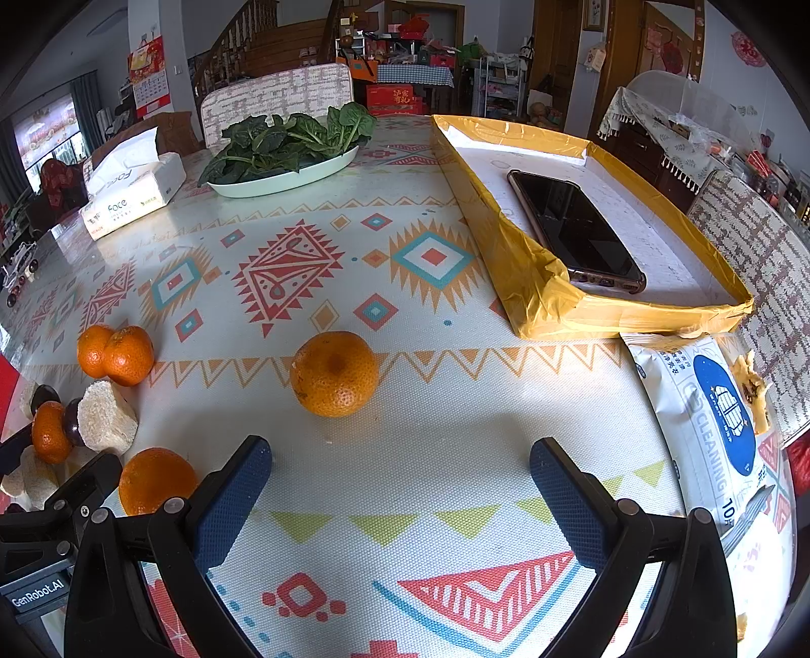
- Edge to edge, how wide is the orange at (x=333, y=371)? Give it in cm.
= 3.1
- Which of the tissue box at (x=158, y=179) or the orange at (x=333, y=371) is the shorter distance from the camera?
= orange
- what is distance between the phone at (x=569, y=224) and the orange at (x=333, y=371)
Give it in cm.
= 19.9
